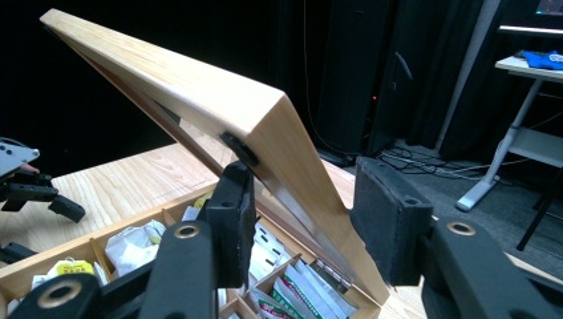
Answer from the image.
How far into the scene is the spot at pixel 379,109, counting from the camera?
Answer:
I'd say 1702 mm.
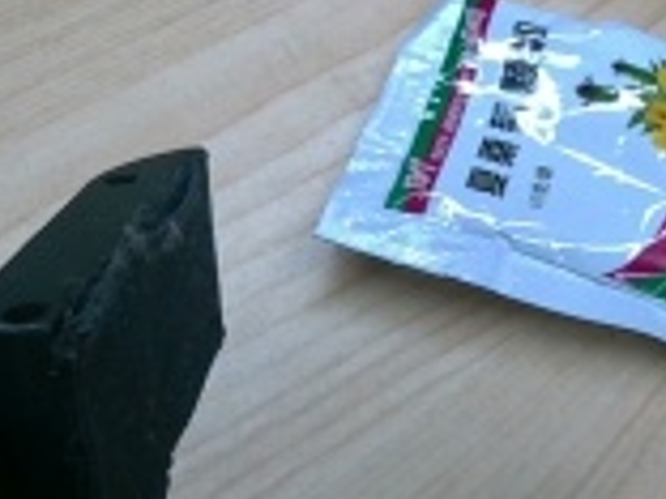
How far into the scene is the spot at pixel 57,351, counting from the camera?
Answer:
I'd say 73 mm.
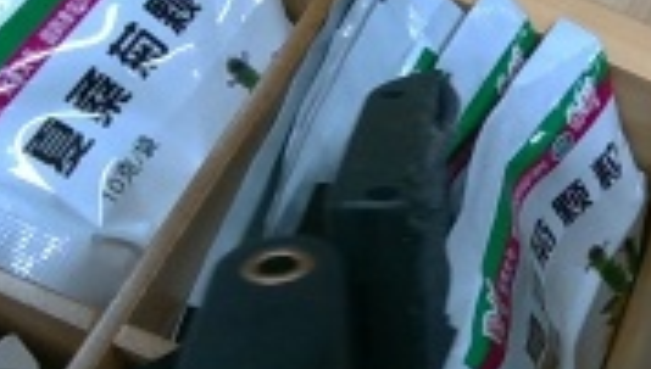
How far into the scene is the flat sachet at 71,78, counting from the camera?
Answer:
I'd say 124 mm.
